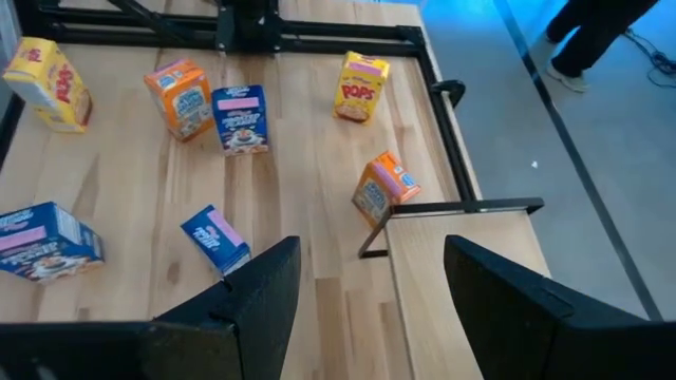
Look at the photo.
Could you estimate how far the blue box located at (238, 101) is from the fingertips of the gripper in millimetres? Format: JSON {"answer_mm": 429}
